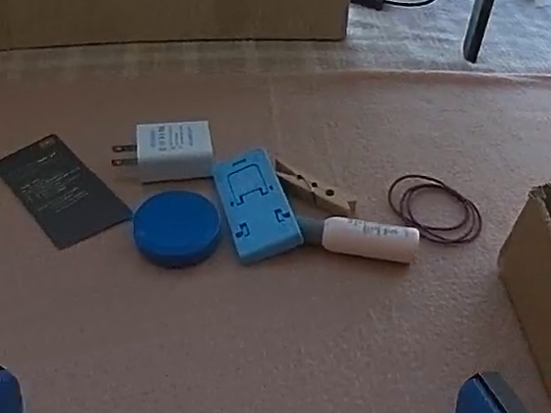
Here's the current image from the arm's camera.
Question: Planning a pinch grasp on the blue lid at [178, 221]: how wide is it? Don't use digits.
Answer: Five centimetres.

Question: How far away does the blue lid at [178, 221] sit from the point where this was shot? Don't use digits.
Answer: Thirty-four centimetres.

